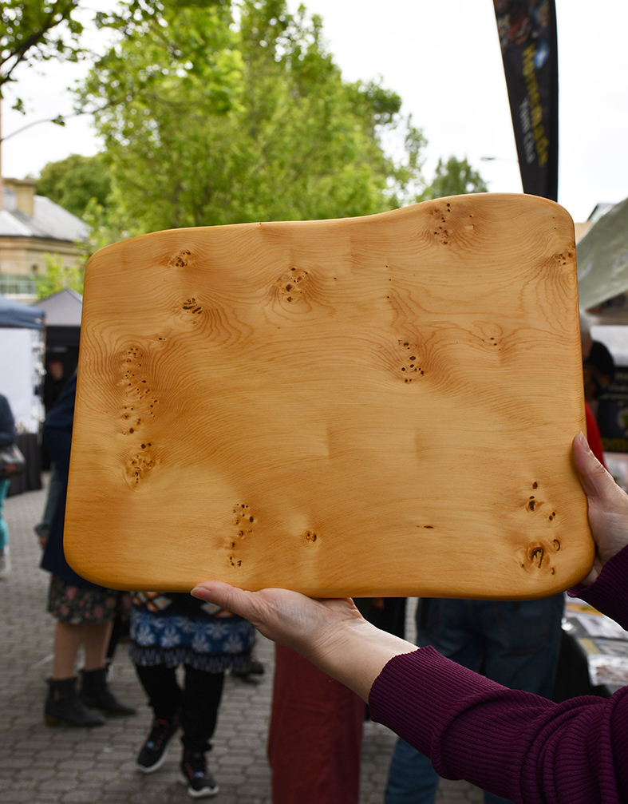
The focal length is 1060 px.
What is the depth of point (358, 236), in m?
2.06
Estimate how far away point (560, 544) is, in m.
2.01
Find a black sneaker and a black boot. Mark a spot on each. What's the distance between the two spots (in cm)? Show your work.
Black sneaker: at (156, 745), depth ≈ 352.4 cm
Black boot: at (68, 706), depth ≈ 380.8 cm
Gap in the image plane ≈ 36.7 cm
Depth gap = 380.8 - 352.4 = 28.4 cm
Total distance = sqrt(gap in the image plane^2 + depth gap^2) = sqrt(36.7^2 + 28.4^2) = 46.4 cm
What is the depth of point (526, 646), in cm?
290.9
